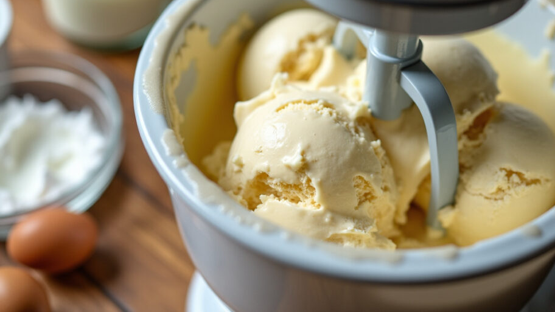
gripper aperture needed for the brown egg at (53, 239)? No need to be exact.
36 millimetres
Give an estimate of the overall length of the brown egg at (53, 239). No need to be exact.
51 millimetres
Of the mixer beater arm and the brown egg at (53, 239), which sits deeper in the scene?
the brown egg
